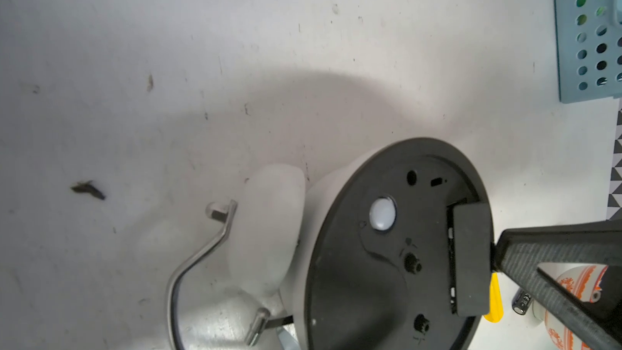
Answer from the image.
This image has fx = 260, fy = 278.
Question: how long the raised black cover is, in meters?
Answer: 0.054

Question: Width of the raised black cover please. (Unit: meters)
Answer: 0.018

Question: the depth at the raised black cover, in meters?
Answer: 0.129

